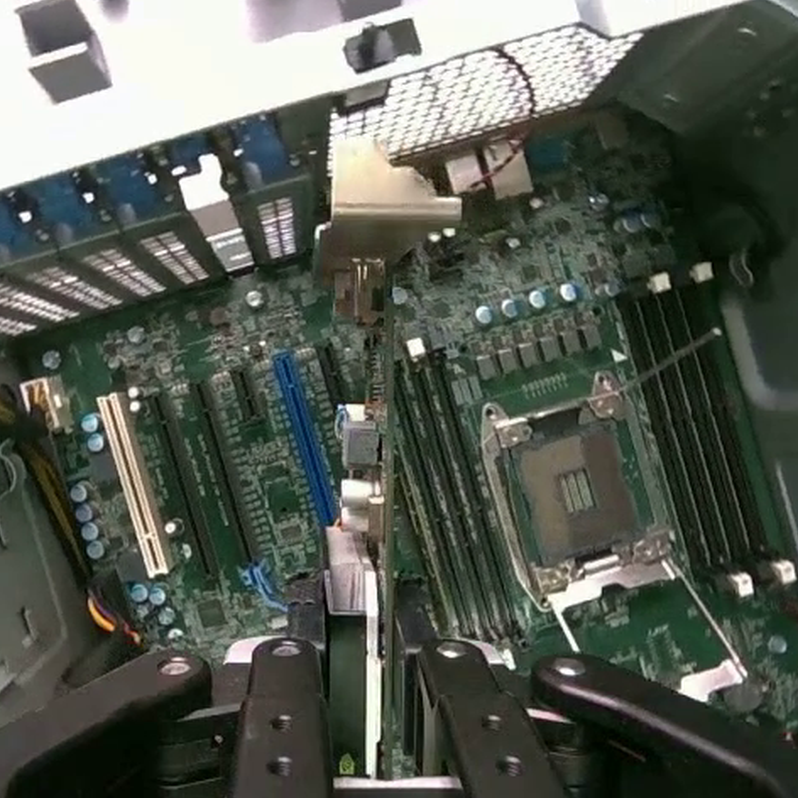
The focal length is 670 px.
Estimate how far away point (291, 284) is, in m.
0.316
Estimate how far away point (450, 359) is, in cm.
31.6
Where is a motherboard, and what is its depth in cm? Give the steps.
Position in the image: (584, 499)
Opposite edges: (131, 606), (744, 410)
Size in the image = √((744 − 131)² + (606 − 410)²) = 644 px
Actual size ≈ 30.7 cm
Distance = focal length × actual size / size in the image = 670 × 30.7 / 644 = 31.9 cm
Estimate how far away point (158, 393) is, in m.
0.309
